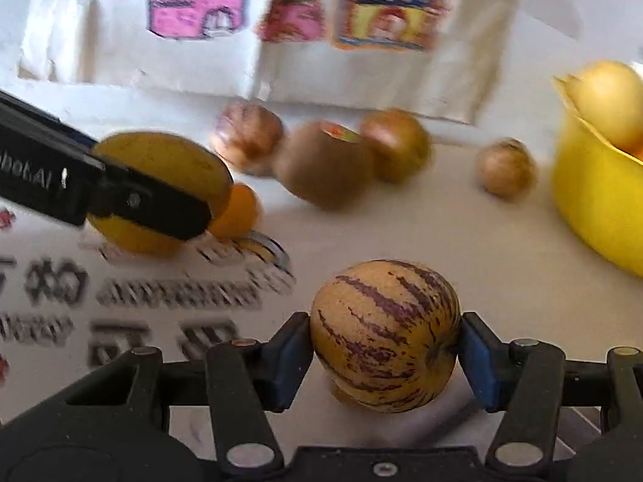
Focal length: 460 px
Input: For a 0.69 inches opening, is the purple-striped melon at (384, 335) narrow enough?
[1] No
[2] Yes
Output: [1]
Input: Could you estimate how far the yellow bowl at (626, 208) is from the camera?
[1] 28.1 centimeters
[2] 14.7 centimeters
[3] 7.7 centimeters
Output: [1]
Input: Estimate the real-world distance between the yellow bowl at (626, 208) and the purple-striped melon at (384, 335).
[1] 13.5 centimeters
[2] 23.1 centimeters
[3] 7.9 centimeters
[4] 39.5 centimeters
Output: [2]
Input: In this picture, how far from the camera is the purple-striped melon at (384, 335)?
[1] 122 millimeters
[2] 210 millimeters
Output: [1]
